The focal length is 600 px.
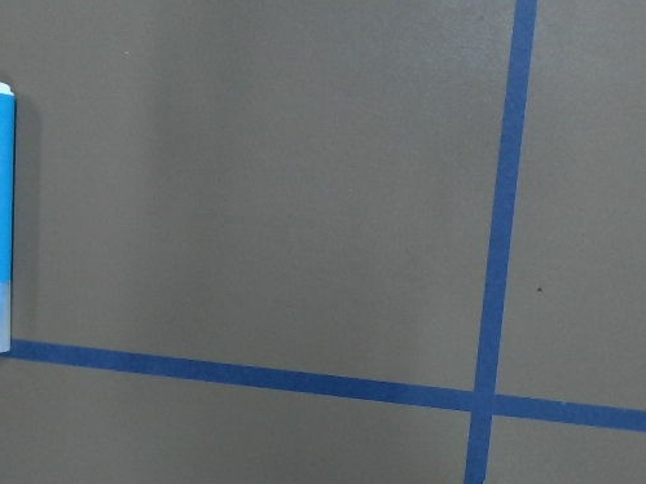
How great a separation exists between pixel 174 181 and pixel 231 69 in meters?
0.062

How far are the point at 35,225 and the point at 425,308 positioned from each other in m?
0.199

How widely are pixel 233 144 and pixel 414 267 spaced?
0.107 metres

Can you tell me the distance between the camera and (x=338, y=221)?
0.954 feet

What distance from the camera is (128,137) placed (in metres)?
0.301

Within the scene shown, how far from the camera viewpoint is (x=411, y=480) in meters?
0.289

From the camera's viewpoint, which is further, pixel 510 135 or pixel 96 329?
pixel 96 329

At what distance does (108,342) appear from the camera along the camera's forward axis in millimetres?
304

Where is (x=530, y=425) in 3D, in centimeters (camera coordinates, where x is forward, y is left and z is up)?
(28.2, -9.9, -8.8)

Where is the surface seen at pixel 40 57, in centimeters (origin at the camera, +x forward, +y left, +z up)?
(30.5, 14.2, 9.3)

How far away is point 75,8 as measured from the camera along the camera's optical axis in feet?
0.995

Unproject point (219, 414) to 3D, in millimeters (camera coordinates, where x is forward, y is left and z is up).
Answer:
(298, 51, -85)

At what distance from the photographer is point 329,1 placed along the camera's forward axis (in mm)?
290

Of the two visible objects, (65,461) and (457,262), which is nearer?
(457,262)

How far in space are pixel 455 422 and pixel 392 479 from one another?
41 mm

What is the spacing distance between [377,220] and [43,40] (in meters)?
0.191

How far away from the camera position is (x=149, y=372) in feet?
0.991

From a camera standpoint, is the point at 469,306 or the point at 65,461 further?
the point at 65,461

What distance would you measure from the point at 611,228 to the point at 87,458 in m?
0.281

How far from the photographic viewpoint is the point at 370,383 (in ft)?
0.952

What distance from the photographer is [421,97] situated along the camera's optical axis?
28.6cm
